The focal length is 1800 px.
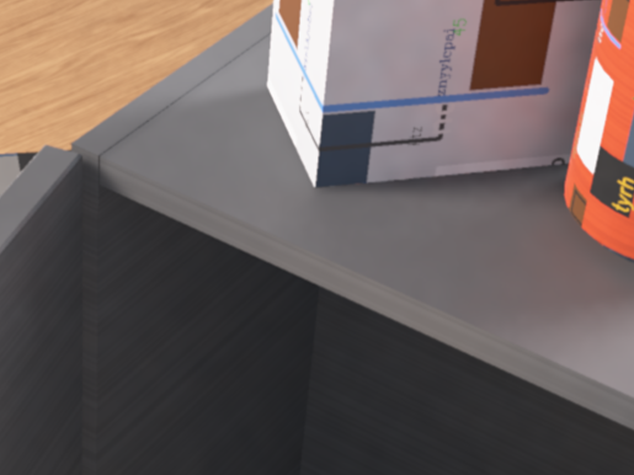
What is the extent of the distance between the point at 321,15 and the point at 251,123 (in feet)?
0.231

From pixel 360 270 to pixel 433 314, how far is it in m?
0.029

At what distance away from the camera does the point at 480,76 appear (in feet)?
1.957

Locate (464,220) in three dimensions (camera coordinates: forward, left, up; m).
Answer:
(0.599, -0.049, 0.006)

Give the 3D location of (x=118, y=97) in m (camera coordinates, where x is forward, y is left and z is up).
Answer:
(2.947, 0.322, 0.227)

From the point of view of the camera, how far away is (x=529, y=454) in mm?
803

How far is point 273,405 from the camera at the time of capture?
2.729 feet

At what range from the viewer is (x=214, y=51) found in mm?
671

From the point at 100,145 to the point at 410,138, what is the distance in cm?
10.6

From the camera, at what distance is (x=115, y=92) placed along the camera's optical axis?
9.703 ft

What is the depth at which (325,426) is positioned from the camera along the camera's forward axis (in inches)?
34.18

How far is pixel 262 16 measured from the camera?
694 millimetres

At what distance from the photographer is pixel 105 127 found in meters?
0.625

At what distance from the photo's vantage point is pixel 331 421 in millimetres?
864

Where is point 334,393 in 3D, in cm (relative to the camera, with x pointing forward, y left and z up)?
(85.3, -0.8, -7.4)
